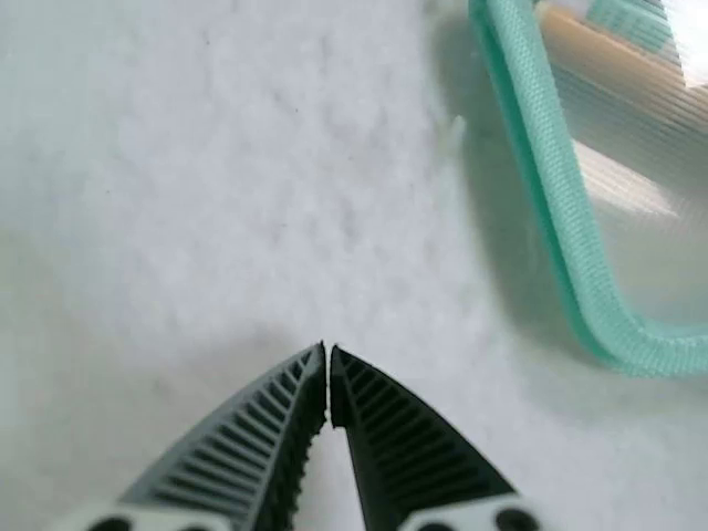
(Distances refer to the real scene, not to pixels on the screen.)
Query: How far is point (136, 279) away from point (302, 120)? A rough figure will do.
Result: 3 inches
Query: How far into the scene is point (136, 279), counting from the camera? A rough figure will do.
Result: 7 inches
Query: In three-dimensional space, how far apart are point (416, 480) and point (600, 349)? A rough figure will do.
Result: 5 inches
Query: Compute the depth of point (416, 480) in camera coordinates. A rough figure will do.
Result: 3 inches
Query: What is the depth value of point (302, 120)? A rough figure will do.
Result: 8 inches
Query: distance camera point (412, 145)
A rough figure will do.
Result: 8 inches
